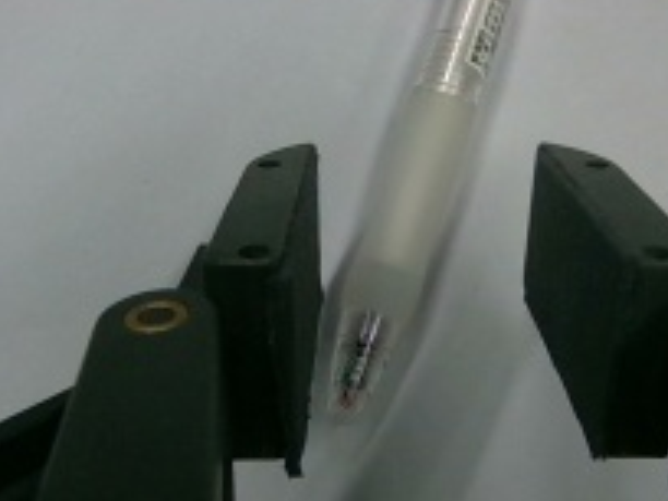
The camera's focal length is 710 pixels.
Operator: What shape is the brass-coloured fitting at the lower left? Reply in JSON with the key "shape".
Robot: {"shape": "ring"}
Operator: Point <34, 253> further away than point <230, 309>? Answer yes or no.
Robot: Yes
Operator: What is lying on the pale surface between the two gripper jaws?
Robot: A translucent pen is lying on the pale surface between the jaws.
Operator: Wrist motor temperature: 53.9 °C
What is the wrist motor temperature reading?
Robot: The wrist motor temperature reads 53.9 °C.
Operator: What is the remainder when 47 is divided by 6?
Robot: The remainder is 5.
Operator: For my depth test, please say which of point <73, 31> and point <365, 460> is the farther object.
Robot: point <73, 31>
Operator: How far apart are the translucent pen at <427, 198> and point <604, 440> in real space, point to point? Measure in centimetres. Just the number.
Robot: 6
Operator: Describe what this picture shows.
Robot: A clear, frosted pen lies on a plain pale grey surface between the two dark jaws of a gripper.
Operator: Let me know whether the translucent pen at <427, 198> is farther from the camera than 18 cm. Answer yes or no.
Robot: No
